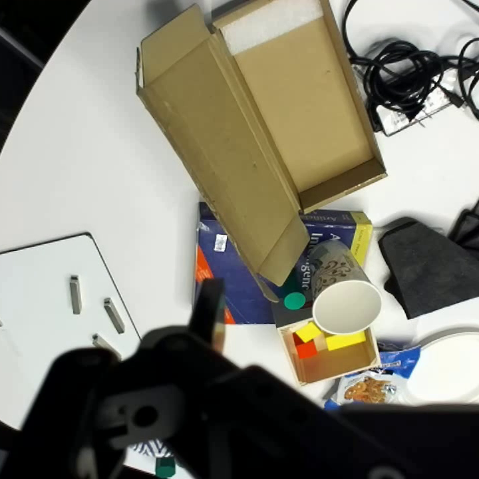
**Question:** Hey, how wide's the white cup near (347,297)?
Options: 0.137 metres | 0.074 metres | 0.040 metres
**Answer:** 0.074 metres

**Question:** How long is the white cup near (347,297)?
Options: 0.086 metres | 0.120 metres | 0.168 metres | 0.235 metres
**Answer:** 0.120 metres

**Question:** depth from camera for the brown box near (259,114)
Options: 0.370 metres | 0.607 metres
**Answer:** 0.607 metres

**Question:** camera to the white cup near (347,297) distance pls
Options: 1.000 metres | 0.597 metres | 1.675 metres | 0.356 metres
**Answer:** 0.597 metres

